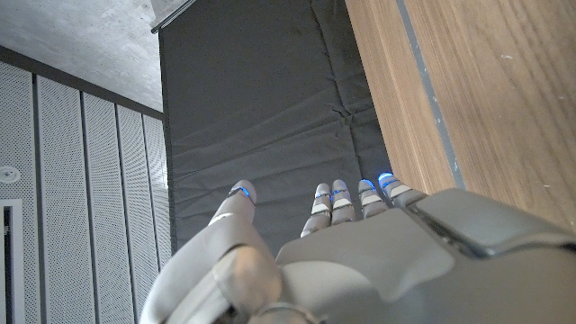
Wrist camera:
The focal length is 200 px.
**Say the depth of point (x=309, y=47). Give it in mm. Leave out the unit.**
672

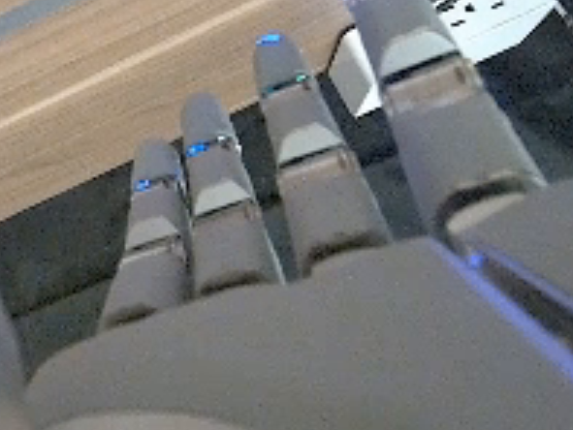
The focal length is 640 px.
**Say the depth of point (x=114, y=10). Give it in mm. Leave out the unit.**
306

